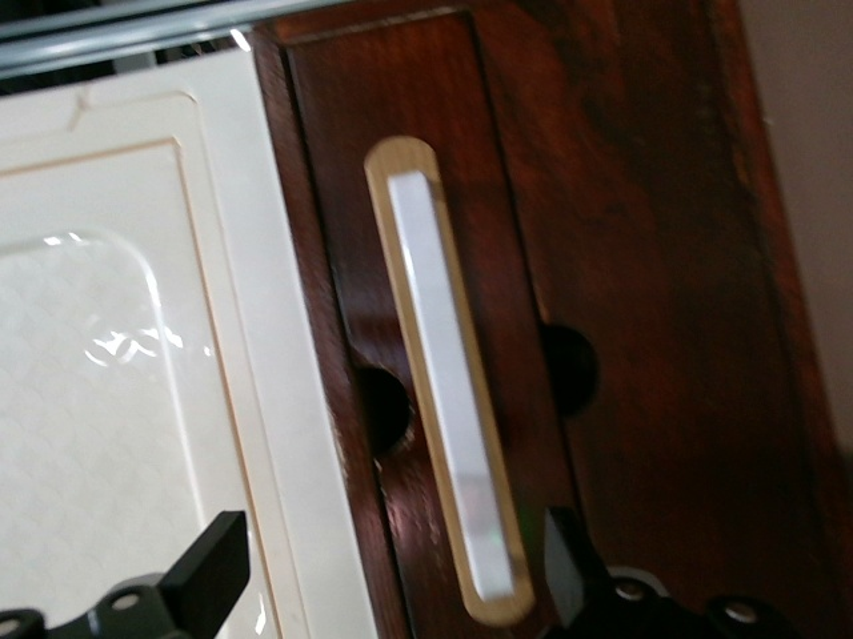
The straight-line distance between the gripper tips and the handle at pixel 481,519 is 0.042 m.
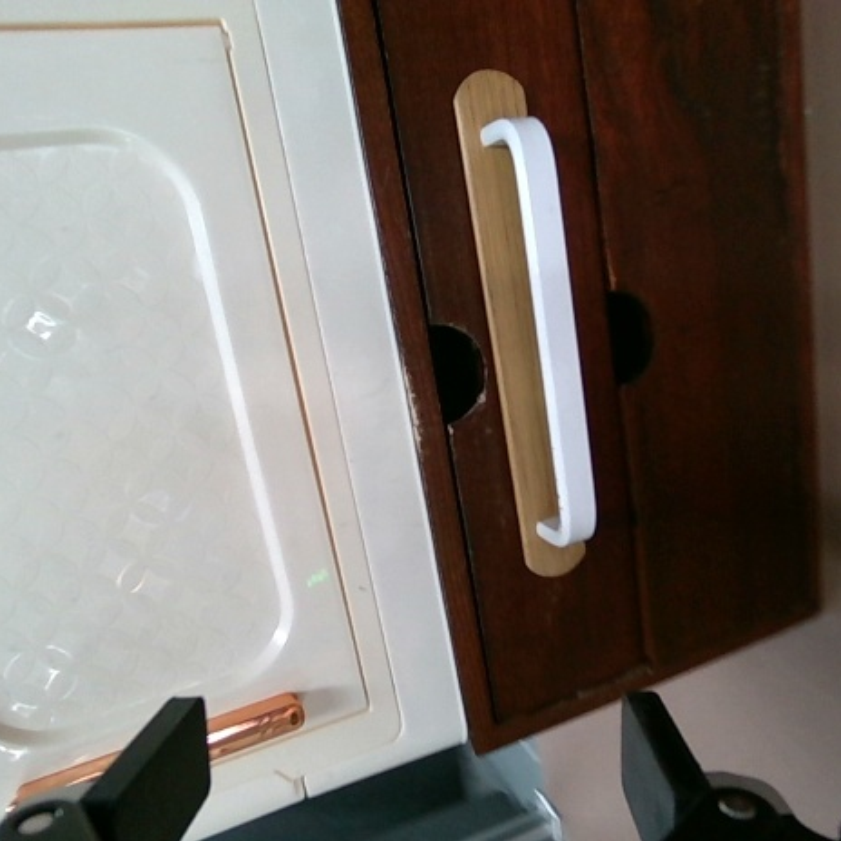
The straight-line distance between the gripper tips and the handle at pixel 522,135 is 0.181 m.
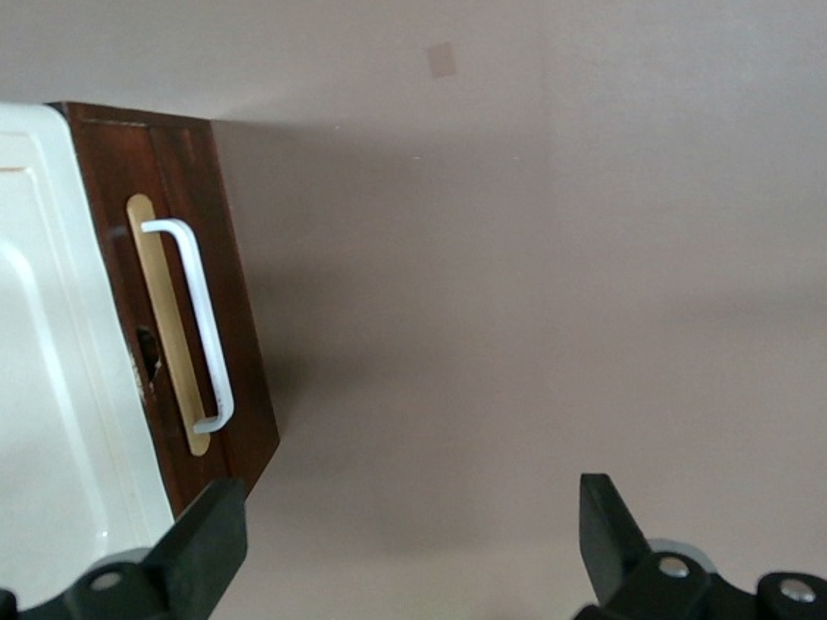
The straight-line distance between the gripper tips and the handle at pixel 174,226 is 0.323 m.
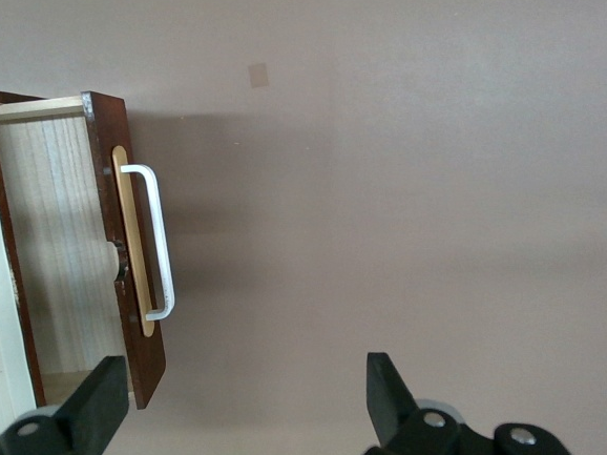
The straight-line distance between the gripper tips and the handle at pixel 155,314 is 0.301 m.
